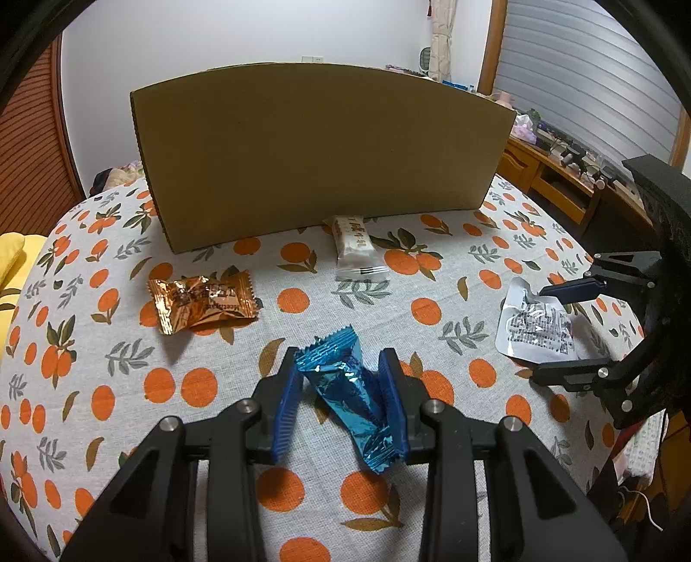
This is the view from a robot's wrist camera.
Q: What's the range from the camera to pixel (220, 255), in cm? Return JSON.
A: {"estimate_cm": 17.2}
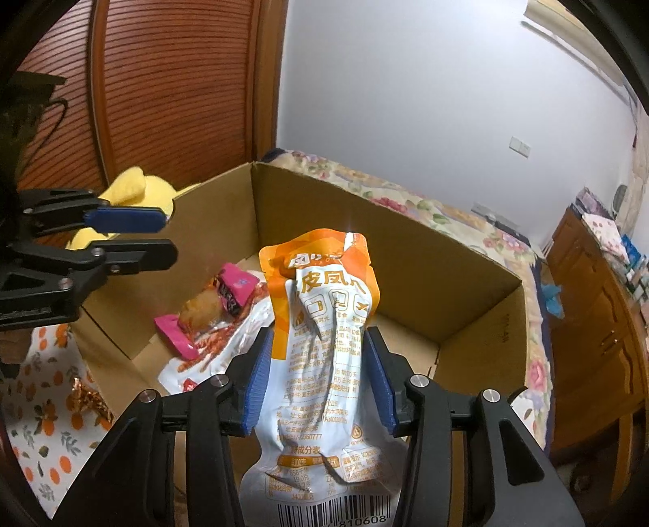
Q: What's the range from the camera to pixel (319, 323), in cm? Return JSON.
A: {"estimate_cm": 10.6}
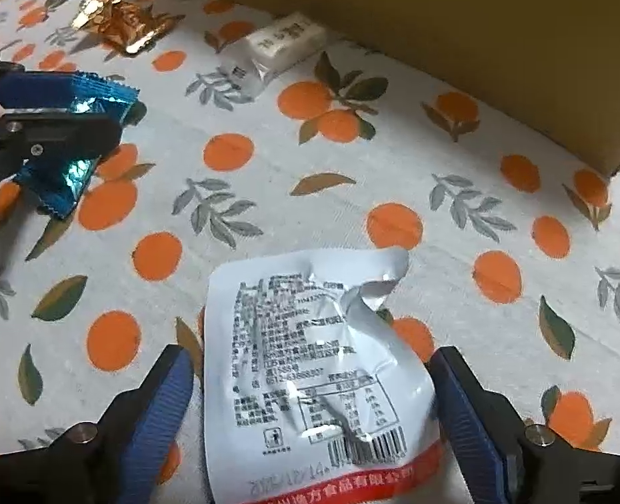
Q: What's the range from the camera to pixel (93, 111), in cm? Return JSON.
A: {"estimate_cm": 15.9}
